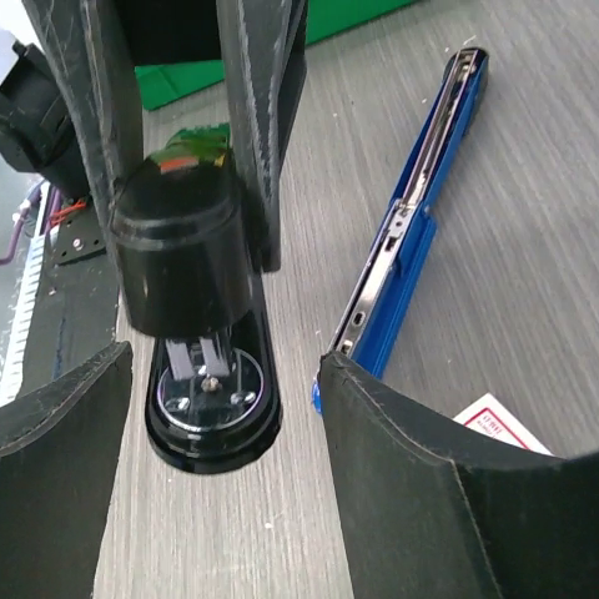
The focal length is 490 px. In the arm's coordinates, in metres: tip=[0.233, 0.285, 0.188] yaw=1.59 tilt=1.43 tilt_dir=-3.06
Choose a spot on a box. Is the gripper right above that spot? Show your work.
Box: pixel (162, 84)
Going straight down, the gripper lands at: (223, 358)
Offset right in the image ≈ -0.141 m
Offset up in the image ≈ 0.396 m
Image right, in the arm's axes = (cos(yaw), sin(yaw)) = (cos(1.59), sin(1.59)) = (-0.019, 1.000)
Image up, in the arm's axes = (-sin(yaw), cos(yaw)) = (-1.000, -0.019)
Move = offset right × image right + offset up × image up = -0.141 × (-0.019, 1.000) + 0.396 × (-1.000, -0.019) = (-0.393, -0.149) m
New position = tip + move = (0.233, 0.285) + (-0.393, -0.149) = (-0.160, 0.136) m
Length of the move = √((-0.393)² + (-0.149)²) = 0.420 m
Lined up (within 0.02 m)? 0.420 ≥ 0.02, so no
